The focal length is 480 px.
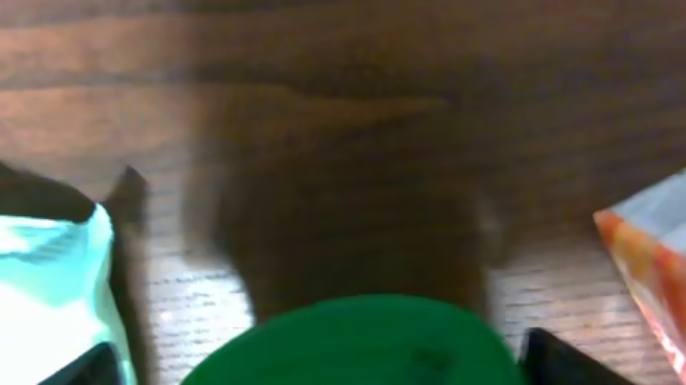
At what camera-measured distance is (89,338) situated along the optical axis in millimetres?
100

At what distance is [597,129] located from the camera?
10.4cm

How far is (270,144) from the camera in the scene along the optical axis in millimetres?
109

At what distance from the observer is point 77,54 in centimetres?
10.5

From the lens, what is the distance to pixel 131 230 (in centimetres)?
11.6

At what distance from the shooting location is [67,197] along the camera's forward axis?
0.114 m

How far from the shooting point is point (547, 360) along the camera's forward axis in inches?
3.45

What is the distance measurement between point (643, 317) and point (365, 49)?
3.51 inches

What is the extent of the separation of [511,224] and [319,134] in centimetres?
4.8

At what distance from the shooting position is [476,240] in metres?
0.112

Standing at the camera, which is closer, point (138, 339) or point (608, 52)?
point (608, 52)

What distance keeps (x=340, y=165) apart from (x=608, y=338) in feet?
0.250

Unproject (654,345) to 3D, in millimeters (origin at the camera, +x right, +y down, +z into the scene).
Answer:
(73, 36, 117)

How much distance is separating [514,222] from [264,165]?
0.058m

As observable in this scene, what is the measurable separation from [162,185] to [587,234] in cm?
9.8

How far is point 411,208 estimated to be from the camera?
0.111m

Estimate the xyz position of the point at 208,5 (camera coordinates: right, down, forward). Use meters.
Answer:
(-0.029, -0.040, 0.101)

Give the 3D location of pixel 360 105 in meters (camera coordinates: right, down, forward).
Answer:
(0.004, -0.019, 0.105)
